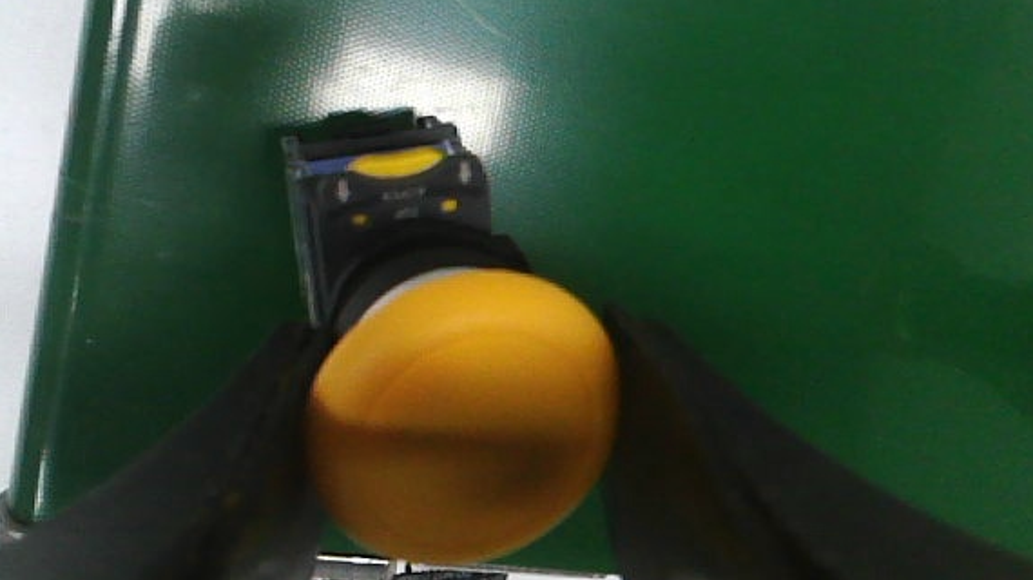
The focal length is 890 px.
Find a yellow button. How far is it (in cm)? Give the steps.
Position in the image: (459, 421)
Endpoints: (307, 416), (615, 416)
Apparent size = 615 - 307 = 308 px
Physical size ~ 3.9 cm
Depth = focal length * physical size / apparent size = 890 * 3.9 / 308 = 11.3 cm
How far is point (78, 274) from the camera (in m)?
0.17
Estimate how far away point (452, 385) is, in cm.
10.5
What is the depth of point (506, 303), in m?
0.11
